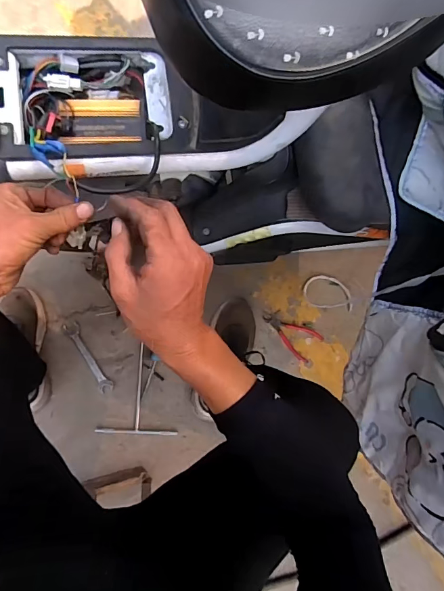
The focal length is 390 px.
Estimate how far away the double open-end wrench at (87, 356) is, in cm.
95.5
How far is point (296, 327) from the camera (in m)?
0.971
